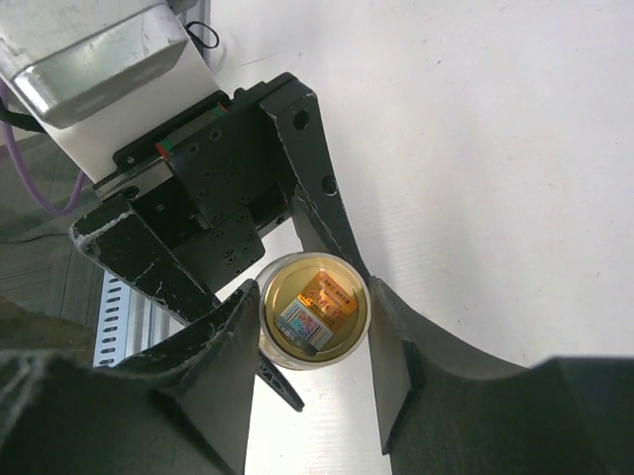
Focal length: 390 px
depth of point x=46, y=69
Options: 3.4 inches | 2.0 inches
3.4 inches
I want to know how far point x=345, y=447 is from point x=80, y=121.
Options: 20.2 inches | 11.1 inches | 6.0 inches | 3.3 inches
11.1 inches
How far from the camera would you say point x=577, y=272 is?
Options: 11.6 inches | 5.9 inches | 23.0 inches
11.6 inches
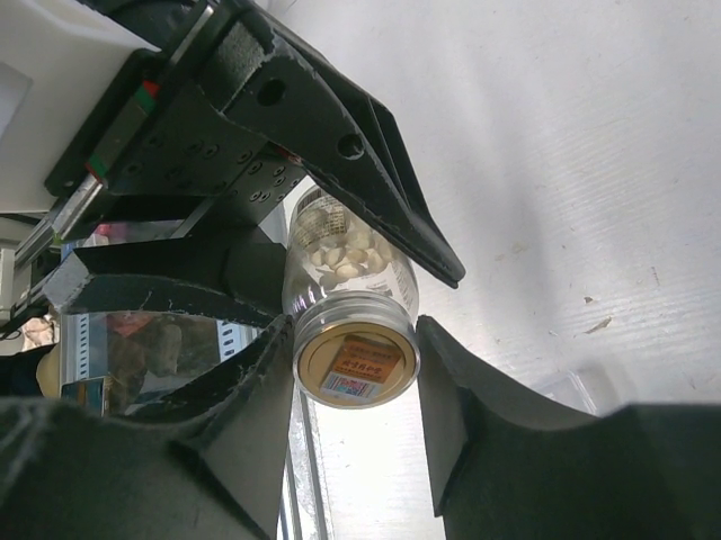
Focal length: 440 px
depth of point x=152, y=51
Options: 7.2 inches | 4.1 inches | 12.7 inches | 22.5 inches
4.1 inches
I want to know how far point x=368, y=383 is from point x=314, y=353.
Options: 1.1 inches | 2.0 inches | 0.6 inches
1.1 inches
How far from the camera would you say point x=368, y=383 is?
Options: 5.5 inches | 2.9 inches
5.5 inches
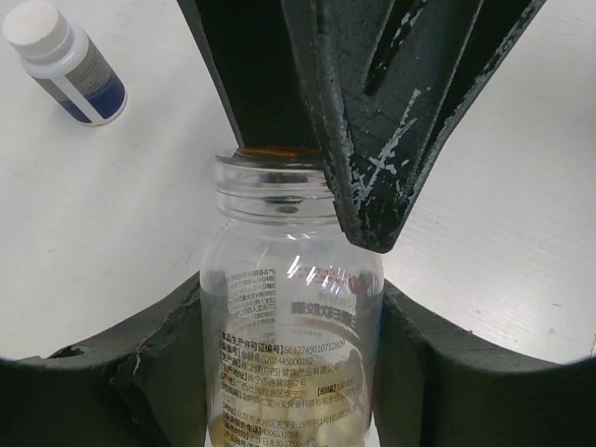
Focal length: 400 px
depth of point x=317, y=245
Options: 16.7 inches | 3.7 inches | 7.8 inches | 35.6 inches
3.7 inches
I want to know how far point x=317, y=245 is from point x=123, y=185.
Options: 10.5 inches | 16.0 inches | 37.6 inches | 24.5 inches
10.5 inches
How far from the camera would you say point x=123, y=185 is?
Options: 23.8 inches | 45.9 inches | 12.4 inches | 88.5 inches
12.4 inches
